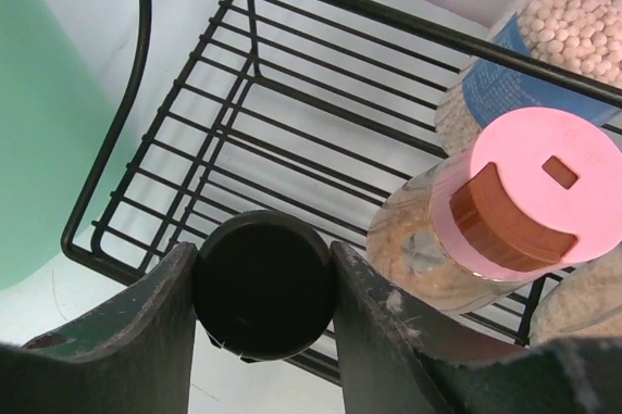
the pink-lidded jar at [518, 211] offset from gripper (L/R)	Right by 0.069 metres
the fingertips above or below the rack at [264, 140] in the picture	Below
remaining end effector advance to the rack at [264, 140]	0.204 metres
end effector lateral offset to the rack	Left by 0.002 metres
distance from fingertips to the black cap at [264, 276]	0.023 metres
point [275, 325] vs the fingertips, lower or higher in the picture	Lower
